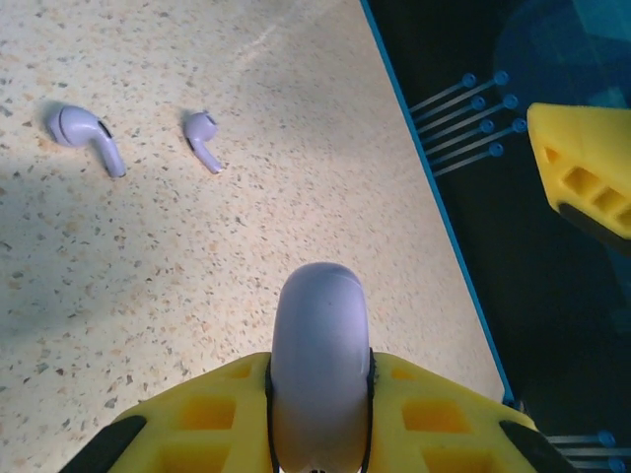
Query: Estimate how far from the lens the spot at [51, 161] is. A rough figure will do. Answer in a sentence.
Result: The range from the camera to the spot at [51, 161] is 0.15m.
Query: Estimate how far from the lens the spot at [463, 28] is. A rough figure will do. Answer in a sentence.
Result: The range from the camera to the spot at [463, 28] is 0.56m.
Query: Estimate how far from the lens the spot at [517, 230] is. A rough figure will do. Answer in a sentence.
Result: The range from the camera to the spot at [517, 230] is 0.55m.
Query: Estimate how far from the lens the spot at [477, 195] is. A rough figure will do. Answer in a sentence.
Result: The range from the camera to the spot at [477, 195] is 0.57m.
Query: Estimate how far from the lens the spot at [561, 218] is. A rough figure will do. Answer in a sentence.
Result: The range from the camera to the spot at [561, 218] is 0.52m.
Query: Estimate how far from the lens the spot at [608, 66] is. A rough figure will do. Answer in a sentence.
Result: The range from the camera to the spot at [608, 66] is 0.47m.
